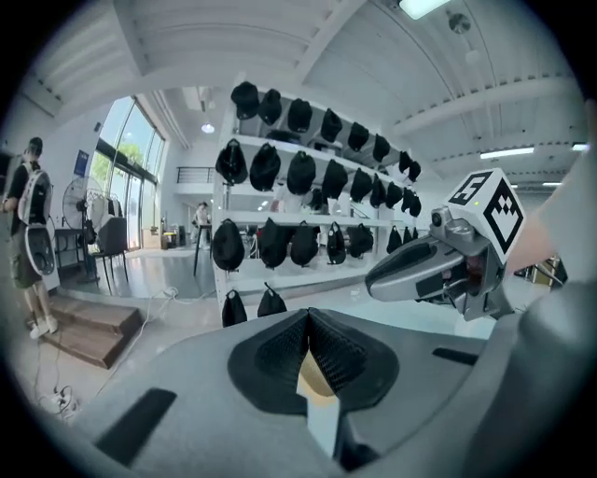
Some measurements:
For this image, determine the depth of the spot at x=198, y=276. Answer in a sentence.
The distance from the camera to the spot at x=198, y=276 is 158.3 cm.
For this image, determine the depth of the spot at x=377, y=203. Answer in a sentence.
The distance from the camera to the spot at x=377, y=203 is 101.8 cm.
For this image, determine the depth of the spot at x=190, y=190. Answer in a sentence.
The distance from the camera to the spot at x=190, y=190 is 458.6 cm.
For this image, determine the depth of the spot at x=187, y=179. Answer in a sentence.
The distance from the camera to the spot at x=187, y=179 is 452.3 cm.
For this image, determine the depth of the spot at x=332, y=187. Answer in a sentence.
The distance from the camera to the spot at x=332, y=187 is 83.0 cm.
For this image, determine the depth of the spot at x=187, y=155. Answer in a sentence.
The distance from the camera to the spot at x=187, y=155 is 429.1 cm.
